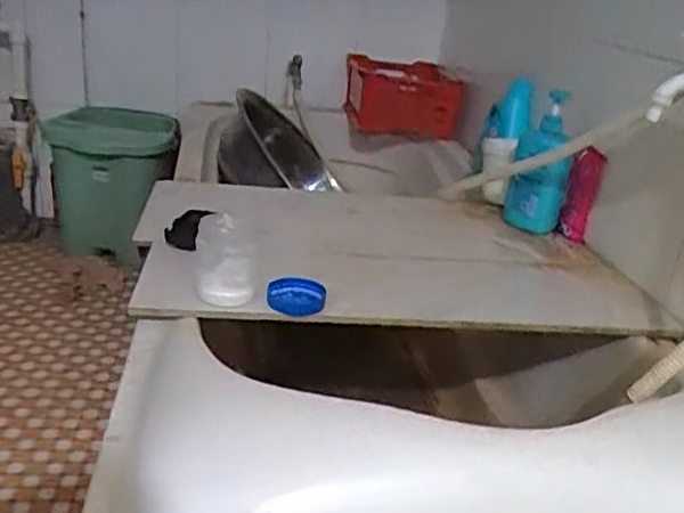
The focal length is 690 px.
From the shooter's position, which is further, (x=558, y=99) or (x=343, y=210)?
(x=343, y=210)

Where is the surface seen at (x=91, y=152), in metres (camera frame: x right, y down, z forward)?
(-0.622, -0.259, 1.726)

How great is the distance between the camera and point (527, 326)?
33.40 inches

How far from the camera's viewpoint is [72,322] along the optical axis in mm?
1568

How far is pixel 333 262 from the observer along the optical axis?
99.7 centimetres

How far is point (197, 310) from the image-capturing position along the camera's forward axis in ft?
2.671

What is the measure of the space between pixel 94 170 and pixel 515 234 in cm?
114.7

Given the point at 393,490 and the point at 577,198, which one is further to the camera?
the point at 577,198

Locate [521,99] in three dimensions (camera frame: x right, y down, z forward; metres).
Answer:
(0.333, -0.290, 1.287)

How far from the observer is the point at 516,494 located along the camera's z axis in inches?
21.20

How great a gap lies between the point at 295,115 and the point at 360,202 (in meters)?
0.978

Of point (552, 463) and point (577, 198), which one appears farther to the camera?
point (577, 198)

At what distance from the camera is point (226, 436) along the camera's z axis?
0.595 meters

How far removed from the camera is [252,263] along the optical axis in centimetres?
83.6

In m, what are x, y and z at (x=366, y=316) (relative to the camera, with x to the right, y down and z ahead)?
(0.029, 0.071, 0.824)

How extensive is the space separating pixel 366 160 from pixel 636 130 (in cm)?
111.3

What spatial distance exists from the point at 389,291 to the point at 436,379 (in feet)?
1.042

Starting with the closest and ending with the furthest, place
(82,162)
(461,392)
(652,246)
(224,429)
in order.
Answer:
1. (224,429)
2. (652,246)
3. (461,392)
4. (82,162)

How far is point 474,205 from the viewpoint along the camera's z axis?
47.63 inches

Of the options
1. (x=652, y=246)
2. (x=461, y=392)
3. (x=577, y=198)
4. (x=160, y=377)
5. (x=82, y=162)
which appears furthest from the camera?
(x=82, y=162)

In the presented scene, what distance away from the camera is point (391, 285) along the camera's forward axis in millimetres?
945

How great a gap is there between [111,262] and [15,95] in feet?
1.552

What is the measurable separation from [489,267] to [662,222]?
0.239 m
